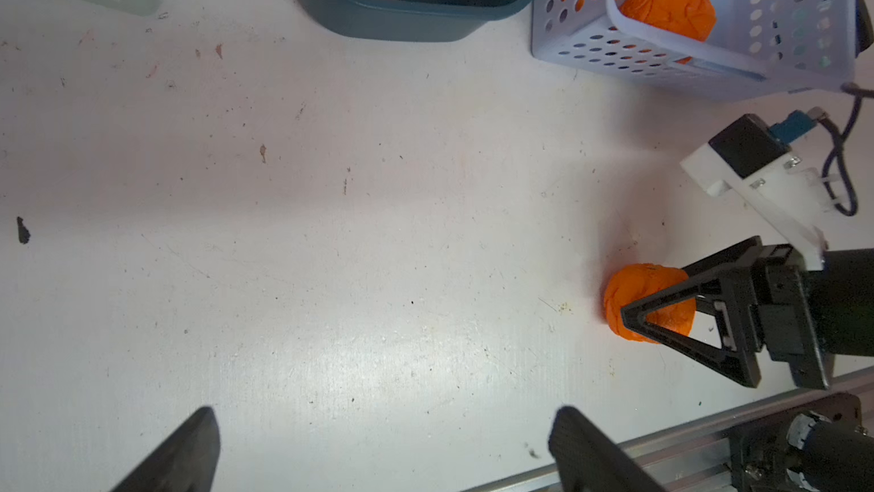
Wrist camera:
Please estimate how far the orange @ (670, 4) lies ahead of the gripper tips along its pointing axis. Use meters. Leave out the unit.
0.250
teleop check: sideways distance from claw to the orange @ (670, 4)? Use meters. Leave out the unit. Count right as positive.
0.208
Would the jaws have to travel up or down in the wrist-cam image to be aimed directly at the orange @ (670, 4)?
up
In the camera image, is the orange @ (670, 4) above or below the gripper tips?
above
